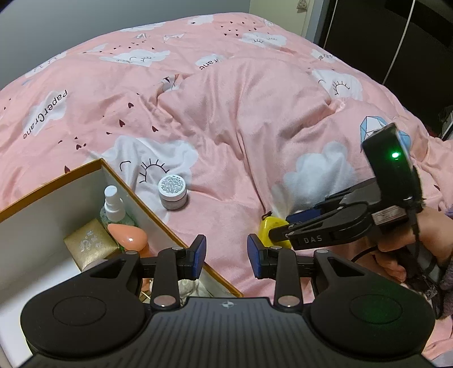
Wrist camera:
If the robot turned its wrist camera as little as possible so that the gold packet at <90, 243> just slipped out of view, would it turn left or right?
Right
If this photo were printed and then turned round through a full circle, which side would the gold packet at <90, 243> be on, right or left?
Left
